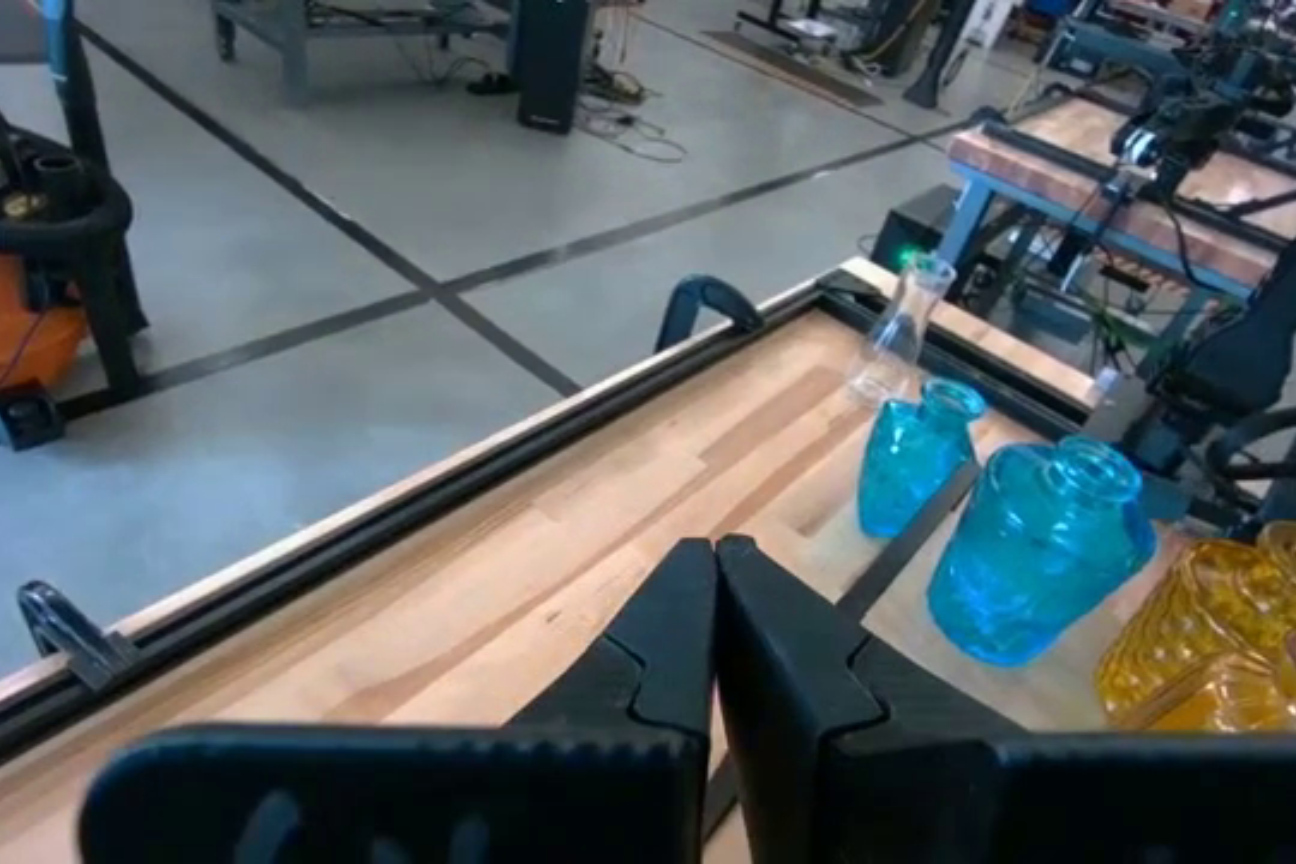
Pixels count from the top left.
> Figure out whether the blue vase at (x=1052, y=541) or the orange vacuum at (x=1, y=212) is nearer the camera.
the blue vase
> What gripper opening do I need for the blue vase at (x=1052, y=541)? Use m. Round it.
roughly 0.07 m
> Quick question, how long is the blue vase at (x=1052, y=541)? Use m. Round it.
roughly 0.10 m
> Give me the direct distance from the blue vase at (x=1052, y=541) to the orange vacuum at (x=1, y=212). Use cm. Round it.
roughly 177 cm
